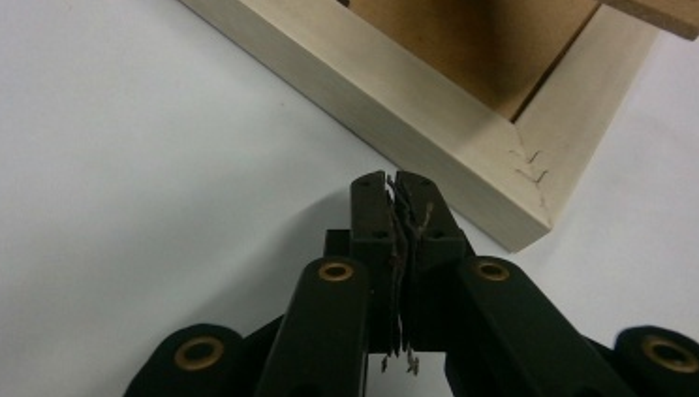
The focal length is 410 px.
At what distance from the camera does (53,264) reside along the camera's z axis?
98 millimetres

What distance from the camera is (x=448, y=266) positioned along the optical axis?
77mm

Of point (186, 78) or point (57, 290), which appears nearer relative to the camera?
point (57, 290)

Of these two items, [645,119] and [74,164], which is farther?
[645,119]

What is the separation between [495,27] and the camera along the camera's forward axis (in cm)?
16.1

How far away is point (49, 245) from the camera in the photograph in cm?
10.0

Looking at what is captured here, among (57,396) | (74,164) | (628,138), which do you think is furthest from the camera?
(628,138)

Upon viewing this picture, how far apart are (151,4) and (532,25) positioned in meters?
0.15

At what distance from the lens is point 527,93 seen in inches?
5.83

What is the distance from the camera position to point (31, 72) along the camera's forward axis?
12.0 cm

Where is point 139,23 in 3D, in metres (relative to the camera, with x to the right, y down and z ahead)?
(-0.070, -0.058, 0.135)

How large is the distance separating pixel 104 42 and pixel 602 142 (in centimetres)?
17.3

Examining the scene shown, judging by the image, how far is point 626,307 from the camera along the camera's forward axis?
4.67 inches

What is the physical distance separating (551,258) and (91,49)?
0.510 feet

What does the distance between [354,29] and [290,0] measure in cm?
2.2

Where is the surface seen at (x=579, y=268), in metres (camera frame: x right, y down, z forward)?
(0.069, 0.021, 0.122)

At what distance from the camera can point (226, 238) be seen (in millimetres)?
108

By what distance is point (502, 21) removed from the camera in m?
0.16

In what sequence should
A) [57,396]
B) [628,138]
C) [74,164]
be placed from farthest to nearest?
[628,138], [74,164], [57,396]

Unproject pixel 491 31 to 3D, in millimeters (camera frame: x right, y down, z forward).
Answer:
(56, -66, 160)

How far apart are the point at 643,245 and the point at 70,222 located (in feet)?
0.55

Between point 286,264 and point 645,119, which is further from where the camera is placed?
point 645,119

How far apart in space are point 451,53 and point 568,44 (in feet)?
0.18
